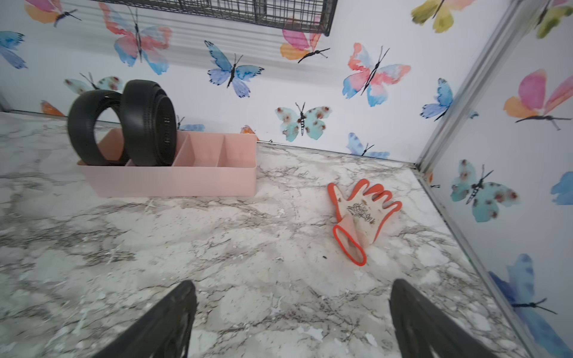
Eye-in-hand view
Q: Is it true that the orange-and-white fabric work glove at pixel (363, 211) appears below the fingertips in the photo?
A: No.
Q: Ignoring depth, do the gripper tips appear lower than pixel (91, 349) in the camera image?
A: No.
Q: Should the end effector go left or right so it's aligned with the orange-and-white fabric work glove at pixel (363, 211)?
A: Right.
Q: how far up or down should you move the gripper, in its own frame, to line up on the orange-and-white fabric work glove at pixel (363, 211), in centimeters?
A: Down by 14.2 centimeters.
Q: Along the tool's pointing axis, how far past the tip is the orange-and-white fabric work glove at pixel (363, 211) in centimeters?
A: 26.0 centimeters.
